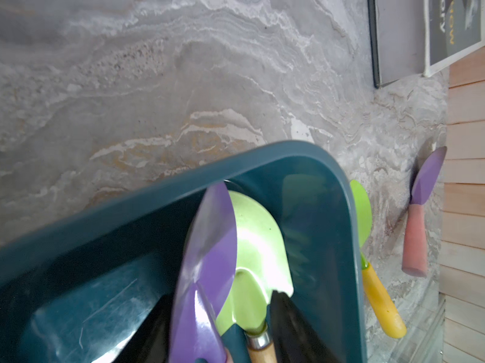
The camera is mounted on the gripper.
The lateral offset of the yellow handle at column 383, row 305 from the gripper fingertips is 19 centimeters to the right.
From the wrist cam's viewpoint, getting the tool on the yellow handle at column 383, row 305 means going down.
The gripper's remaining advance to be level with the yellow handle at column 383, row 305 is 9 centimeters.
